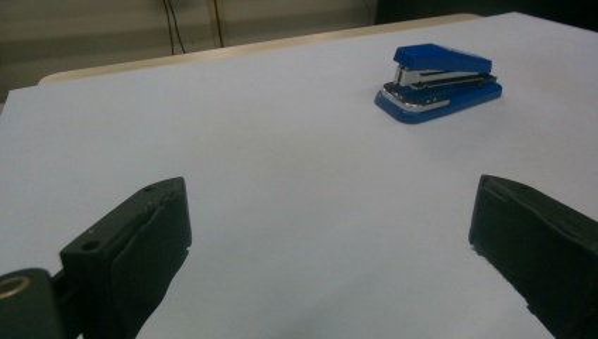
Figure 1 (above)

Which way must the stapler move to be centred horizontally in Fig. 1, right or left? Left.
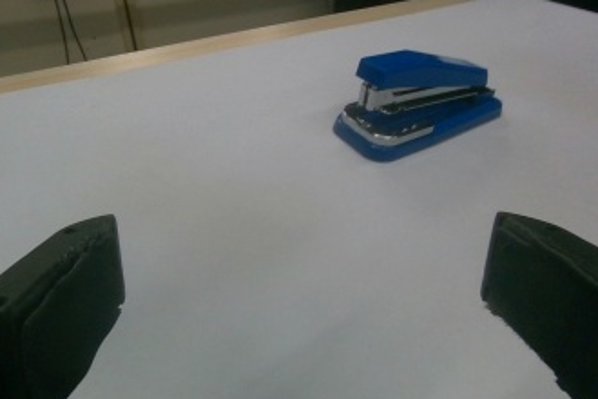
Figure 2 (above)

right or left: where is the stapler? Right.
